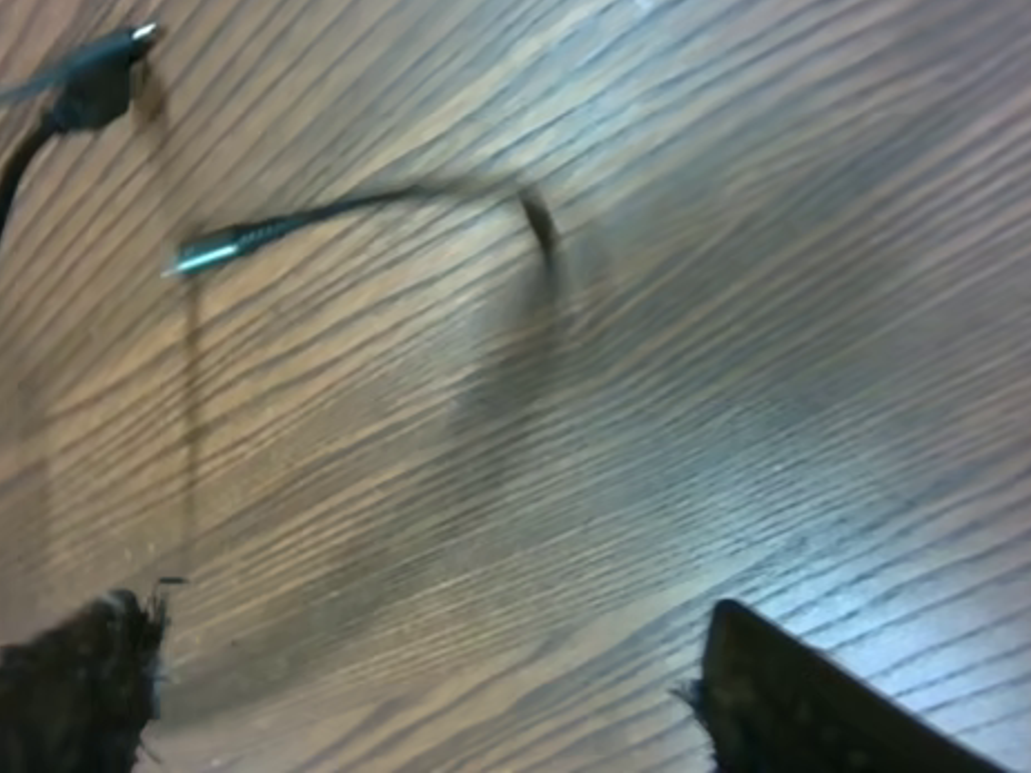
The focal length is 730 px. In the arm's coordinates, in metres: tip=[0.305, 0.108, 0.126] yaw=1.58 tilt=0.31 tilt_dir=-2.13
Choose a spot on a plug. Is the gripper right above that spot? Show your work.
Plug: pixel (96, 94)
Where the gripper would land: (558, 371)
Offset right in the picture: about -0.159 m
Offset up in the picture: about 0.085 m
Picture right, in the arm's axes = (cos(yaw), sin(yaw)) = (cos(1.58), sin(1.58)) = (-0.009, 1.000)
Picture up, in the arm's axes = (-sin(yaw), cos(yaw)) = (-1.000, -0.009)
Move = offset right * picture right + offset up * picture up = -0.159 * (-0.009, 1.000) + 0.085 * (-1.000, -0.009) = (-0.084, -0.160) m
New position = tip + move = (0.305, 0.108) + (-0.084, -0.160) = (0.221, -0.052) m
Length of the move = sqrt((-0.084)^2 + (-0.160)^2) = 0.181 m
Lined up (within 0.02 m)? 0.181 >= 0.02, so no
